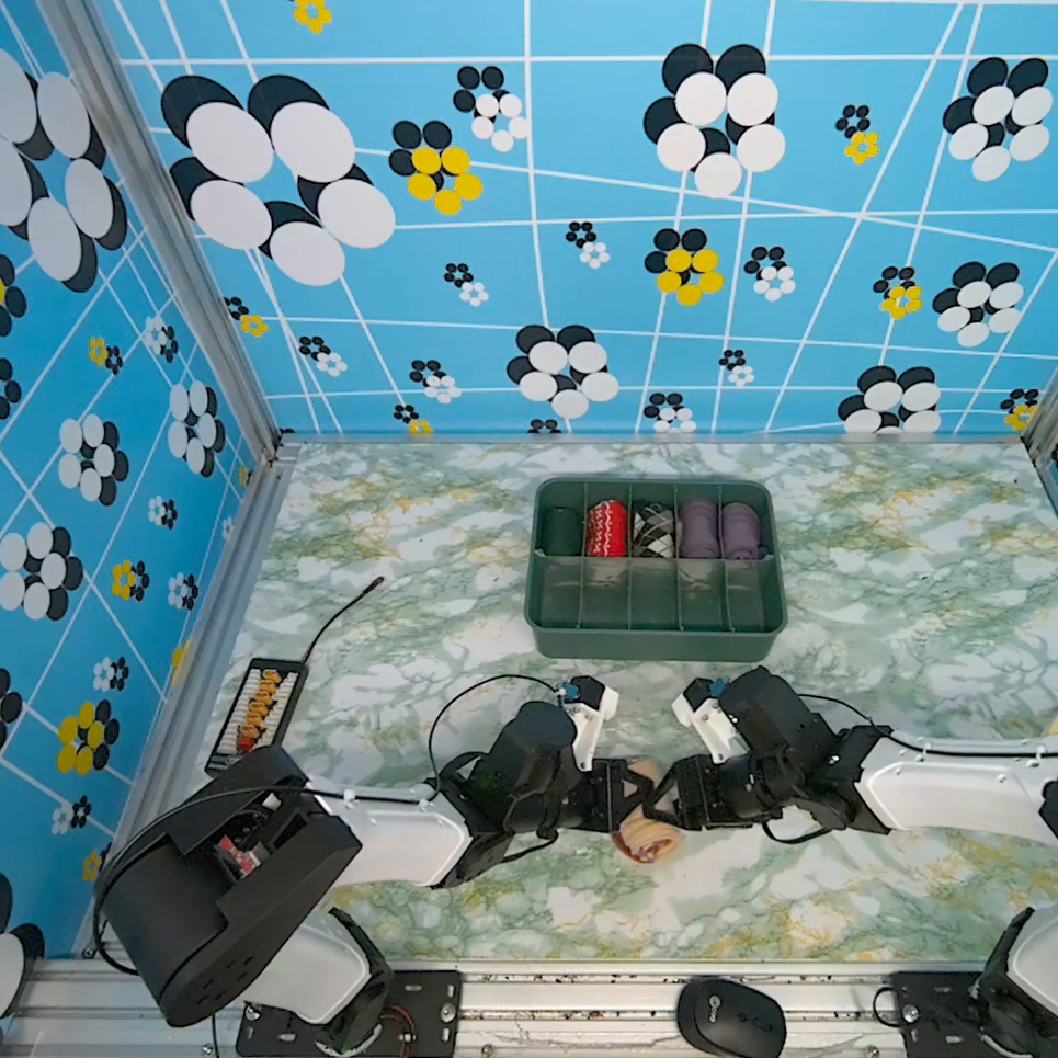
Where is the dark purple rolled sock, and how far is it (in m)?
(740, 521), 1.046 m
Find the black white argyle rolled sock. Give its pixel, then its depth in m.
(652, 523), 1.044 m
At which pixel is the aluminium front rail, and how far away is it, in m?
(86, 1047), 0.738 m
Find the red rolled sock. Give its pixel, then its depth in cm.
(609, 521), 104.8 cm
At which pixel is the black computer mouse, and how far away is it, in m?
(718, 1015), 0.727 m
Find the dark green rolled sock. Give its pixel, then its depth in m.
(562, 527), 1.050 m
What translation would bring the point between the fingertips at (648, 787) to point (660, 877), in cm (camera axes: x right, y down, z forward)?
1.1, 8.3, -2.7
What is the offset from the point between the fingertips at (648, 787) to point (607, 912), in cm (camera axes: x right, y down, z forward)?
-4.4, 10.9, -4.9
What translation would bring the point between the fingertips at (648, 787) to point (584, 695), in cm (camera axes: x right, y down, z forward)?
-6.7, -10.8, -4.4
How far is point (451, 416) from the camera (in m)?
1.22
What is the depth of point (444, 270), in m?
1.05
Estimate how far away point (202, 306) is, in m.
1.05
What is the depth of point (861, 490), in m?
1.16
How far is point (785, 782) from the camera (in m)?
0.69
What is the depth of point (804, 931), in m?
0.80
